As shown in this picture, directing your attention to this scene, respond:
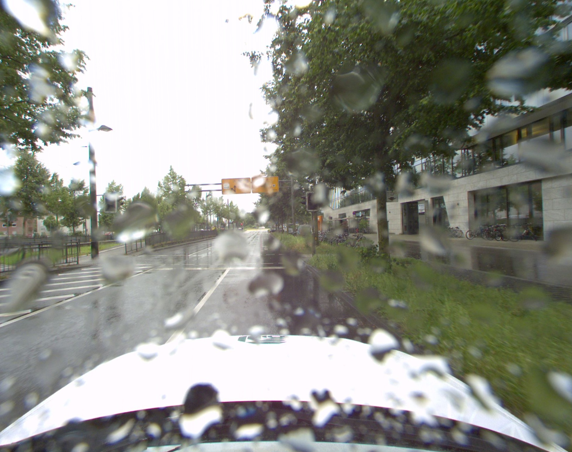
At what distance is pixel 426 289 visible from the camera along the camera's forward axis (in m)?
5.06

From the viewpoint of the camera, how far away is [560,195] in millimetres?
17541

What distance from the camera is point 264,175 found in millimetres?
37511

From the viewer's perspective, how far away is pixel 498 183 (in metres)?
21.2

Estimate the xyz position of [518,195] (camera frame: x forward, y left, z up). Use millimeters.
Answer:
(24228, -17716, 2345)

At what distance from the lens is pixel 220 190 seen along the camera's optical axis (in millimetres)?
31381

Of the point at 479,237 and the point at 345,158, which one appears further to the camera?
the point at 479,237

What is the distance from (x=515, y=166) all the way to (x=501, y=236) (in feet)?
14.7

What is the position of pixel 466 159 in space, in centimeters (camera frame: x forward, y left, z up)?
(2446, -1413, 520)

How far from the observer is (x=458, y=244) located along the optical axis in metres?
18.4

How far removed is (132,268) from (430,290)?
10.1 meters

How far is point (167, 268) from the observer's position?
10.6 meters

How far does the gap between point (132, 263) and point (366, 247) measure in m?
9.54

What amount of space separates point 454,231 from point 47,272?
1065 inches

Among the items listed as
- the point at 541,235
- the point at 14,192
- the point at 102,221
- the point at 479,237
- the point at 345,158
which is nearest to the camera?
the point at 345,158

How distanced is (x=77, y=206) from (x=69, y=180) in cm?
451

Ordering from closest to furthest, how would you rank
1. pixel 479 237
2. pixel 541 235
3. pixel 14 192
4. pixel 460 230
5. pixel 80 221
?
pixel 541 235
pixel 479 237
pixel 460 230
pixel 14 192
pixel 80 221

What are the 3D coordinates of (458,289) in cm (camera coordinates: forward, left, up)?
(591, -326, -121)

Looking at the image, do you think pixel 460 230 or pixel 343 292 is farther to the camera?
pixel 460 230

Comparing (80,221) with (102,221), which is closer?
(80,221)

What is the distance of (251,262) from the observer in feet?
39.7

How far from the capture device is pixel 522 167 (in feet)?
63.5

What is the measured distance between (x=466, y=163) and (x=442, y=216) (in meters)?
5.94
